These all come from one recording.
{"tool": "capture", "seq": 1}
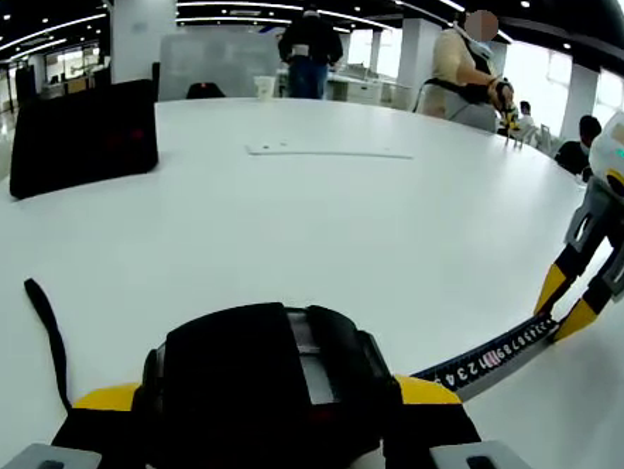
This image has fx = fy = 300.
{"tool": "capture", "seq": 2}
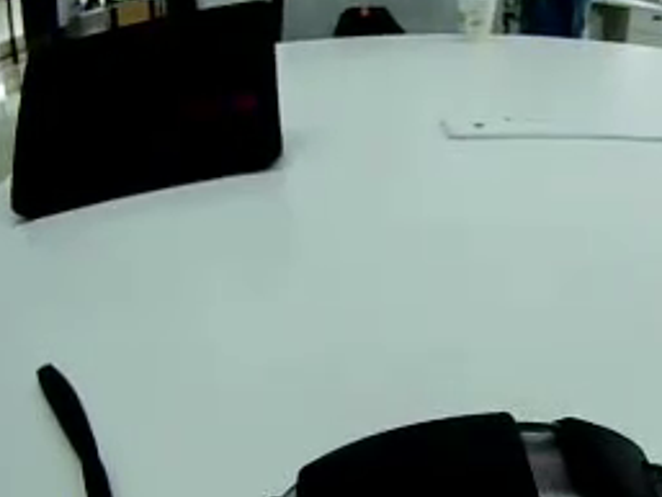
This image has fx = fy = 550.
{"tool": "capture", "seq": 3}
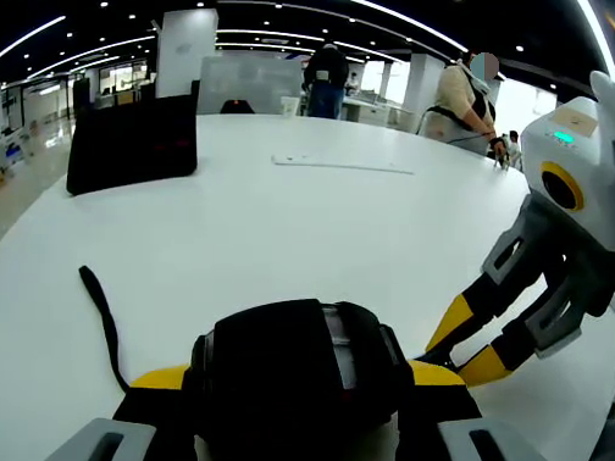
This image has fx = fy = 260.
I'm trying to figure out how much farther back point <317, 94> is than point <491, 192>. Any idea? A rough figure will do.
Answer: approximately 182 cm
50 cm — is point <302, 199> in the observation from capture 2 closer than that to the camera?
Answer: yes
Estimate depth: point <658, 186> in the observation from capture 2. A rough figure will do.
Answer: approximately 35 cm
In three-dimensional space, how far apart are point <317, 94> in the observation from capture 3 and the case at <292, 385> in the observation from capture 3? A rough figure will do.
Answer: approximately 276 cm
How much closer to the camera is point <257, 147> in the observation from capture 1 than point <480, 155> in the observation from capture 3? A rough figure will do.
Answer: 80 cm
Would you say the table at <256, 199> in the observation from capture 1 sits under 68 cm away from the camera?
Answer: yes
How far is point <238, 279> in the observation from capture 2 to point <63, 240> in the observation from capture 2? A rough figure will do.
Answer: approximately 16 cm
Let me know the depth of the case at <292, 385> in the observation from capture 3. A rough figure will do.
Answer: approximately 7 cm
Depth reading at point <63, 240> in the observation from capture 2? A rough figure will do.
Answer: approximately 35 cm
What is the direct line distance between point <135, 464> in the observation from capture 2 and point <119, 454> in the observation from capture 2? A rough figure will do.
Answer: approximately 1 cm
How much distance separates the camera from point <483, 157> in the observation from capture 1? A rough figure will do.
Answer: approximately 72 cm
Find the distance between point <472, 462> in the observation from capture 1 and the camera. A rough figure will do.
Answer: approximately 5 cm
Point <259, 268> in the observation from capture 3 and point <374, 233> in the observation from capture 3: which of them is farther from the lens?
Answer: point <374, 233> in the observation from capture 3
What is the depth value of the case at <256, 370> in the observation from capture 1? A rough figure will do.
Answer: approximately 6 cm
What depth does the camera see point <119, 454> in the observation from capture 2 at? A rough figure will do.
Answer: approximately 19 cm
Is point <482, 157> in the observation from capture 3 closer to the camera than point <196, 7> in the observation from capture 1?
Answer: yes
